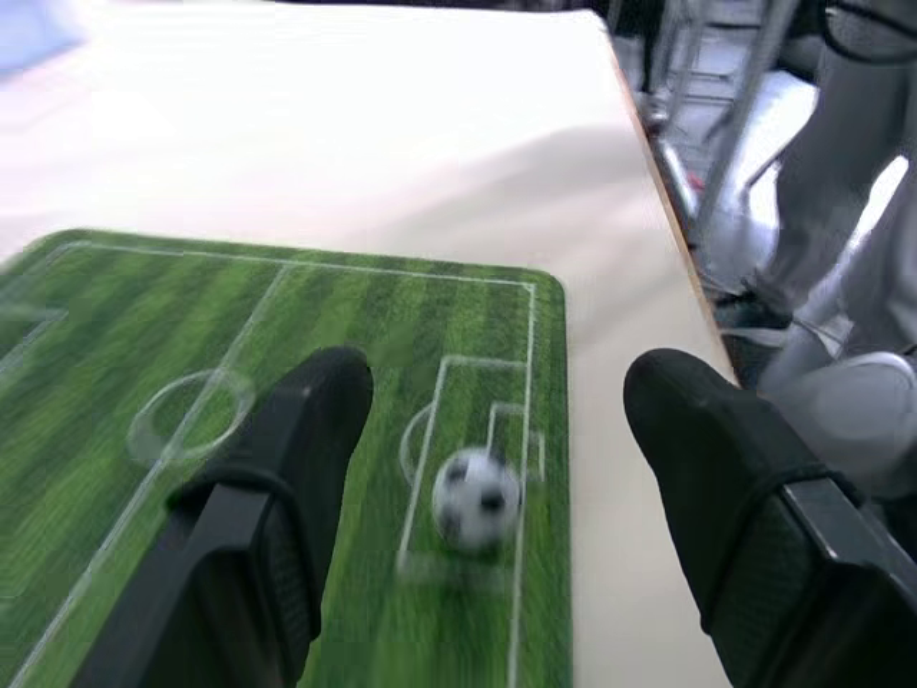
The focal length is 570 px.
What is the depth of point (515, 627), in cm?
12.8
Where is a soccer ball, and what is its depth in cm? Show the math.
Pixel: (476, 488)
Opposite edges: (433, 499), (520, 499)
Span in pixels = 520 - 433 = 87 px
Physical span ≈ 2.4 cm
Depth = focal length × physical span / span in pixels = 570 × 2.4 / 87 = 15.7 cm
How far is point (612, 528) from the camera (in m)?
0.147
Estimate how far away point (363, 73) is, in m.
0.457
